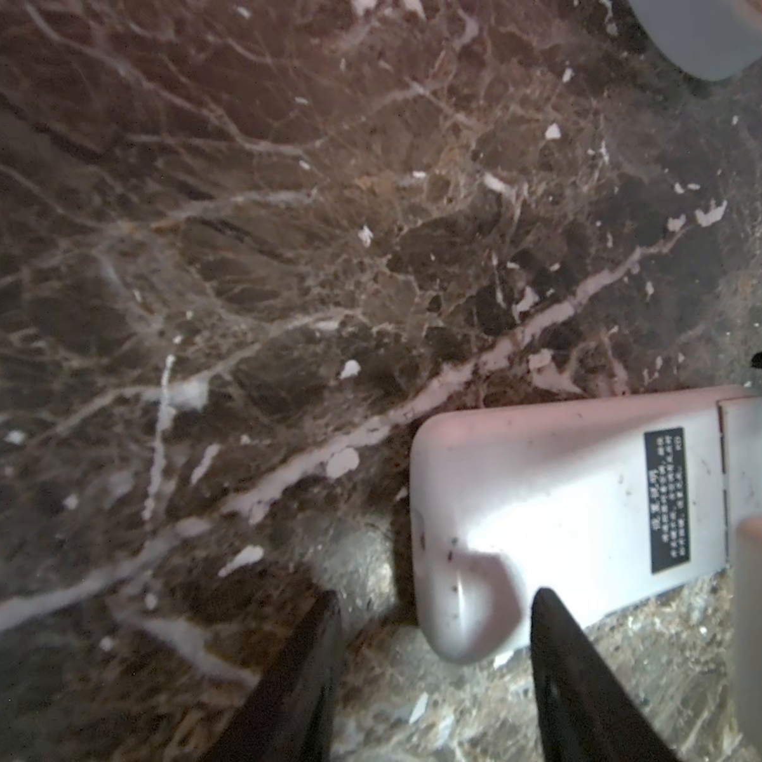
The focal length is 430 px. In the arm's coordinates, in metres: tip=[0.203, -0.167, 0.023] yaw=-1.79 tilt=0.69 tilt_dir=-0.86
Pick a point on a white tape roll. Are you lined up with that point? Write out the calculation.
White tape roll: at (714, 35)
Going straight down, the gripper lands at: (428, 615)
Error right in the image ≈ 0.108 m
Error up in the image ≈ 0.161 m
Image right, in the arm's axes = (cos(yaw), sin(yaw)) = (cos(-1.79), sin(-1.79)) = (-0.217, -0.976)
Image up, in the arm's axes = (-sin(yaw), cos(yaw)) = (0.976, -0.217)
Move = error right × image right + error up × image up = 0.108 × (-0.217, -0.976) + 0.161 × (0.976, -0.217) = (0.134, -0.140) m
Goal = tip + move = (0.203, -0.167) + (0.134, -0.140) = (0.337, -0.307) m
Length of the move = √(0.134² + (-0.140)²) = 0.194 m
Lined up (within 0.02 m)? 0.194 ≥ 0.02, so no
